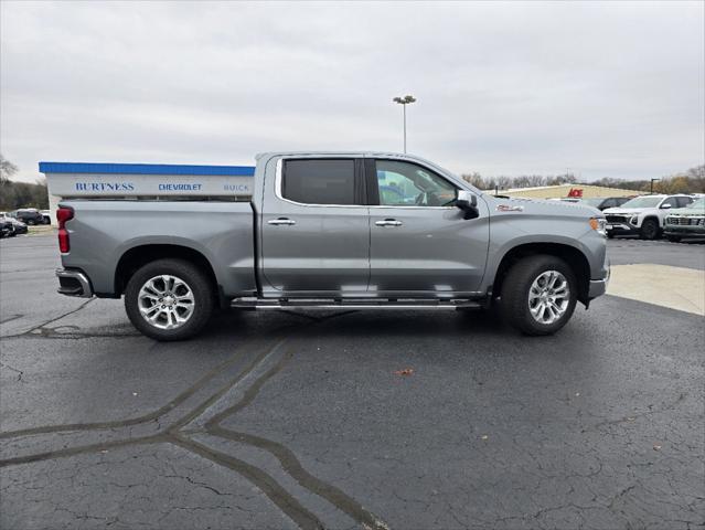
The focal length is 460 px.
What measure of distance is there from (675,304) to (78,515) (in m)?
7.64

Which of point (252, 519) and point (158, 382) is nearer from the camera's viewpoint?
point (252, 519)

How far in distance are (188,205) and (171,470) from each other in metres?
2.96

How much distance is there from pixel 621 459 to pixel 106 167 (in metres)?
35.4

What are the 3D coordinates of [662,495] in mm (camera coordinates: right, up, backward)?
(1630, -1209, -2410)

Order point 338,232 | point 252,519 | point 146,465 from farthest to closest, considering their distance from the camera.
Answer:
point 338,232, point 146,465, point 252,519

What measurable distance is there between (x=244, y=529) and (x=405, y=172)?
388 cm

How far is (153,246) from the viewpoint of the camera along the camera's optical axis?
4.97 m

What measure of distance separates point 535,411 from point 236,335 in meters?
3.37

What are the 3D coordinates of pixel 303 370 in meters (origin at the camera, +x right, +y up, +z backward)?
(-0.45, -0.97, -4.20)

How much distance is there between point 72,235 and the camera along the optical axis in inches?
188

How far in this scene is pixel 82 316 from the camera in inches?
250

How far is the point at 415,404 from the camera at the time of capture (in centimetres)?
349

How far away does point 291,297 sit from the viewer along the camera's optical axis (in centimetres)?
502

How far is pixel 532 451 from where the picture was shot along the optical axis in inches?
112

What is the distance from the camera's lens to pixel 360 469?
104 inches

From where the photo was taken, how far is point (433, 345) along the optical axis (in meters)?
4.91

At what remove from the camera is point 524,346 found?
486cm

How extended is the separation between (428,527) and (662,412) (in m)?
2.24

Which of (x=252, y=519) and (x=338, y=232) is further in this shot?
(x=338, y=232)

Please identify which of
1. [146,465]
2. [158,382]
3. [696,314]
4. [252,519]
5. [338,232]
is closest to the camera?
[252,519]

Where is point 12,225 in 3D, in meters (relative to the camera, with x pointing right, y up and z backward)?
(-23.08, 2.66, -31.14)

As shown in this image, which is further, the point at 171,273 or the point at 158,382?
the point at 171,273
